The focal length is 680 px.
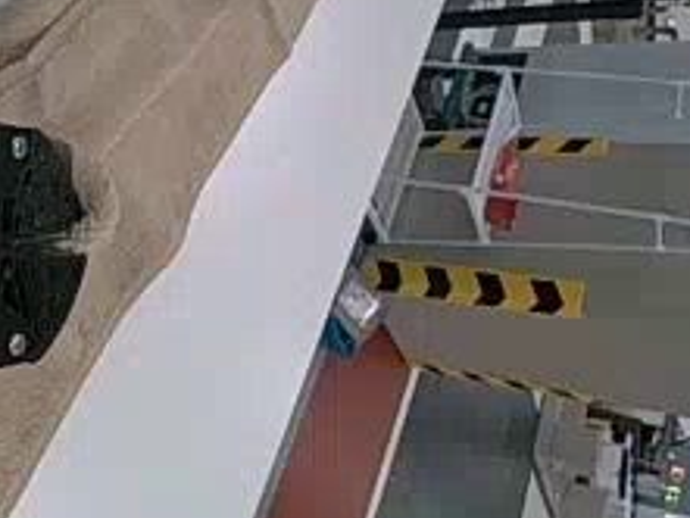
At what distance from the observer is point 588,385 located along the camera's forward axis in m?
2.713

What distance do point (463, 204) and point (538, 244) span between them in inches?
15.04

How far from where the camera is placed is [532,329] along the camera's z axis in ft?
8.061

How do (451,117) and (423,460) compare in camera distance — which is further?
(423,460)

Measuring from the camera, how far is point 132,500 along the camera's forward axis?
1.396ft

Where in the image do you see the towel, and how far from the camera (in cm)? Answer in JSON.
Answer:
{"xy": [173, 70], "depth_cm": 40.5}

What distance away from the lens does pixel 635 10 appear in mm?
2226

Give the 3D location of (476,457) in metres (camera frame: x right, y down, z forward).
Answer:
(0.854, 1.300, 4.529)

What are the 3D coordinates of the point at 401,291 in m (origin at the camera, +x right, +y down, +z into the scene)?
(0.204, 0.120, 2.533)

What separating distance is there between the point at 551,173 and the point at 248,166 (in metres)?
2.222

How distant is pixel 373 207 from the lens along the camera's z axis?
8.051 feet

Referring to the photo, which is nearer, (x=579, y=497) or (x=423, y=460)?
(x=423, y=460)

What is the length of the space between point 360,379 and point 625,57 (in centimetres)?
166.9

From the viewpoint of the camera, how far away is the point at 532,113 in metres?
2.684

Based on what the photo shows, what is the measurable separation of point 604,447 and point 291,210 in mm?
7970

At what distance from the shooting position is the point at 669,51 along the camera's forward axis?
269.3 centimetres

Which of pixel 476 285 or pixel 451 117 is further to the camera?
pixel 451 117

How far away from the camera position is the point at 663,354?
7.580 ft
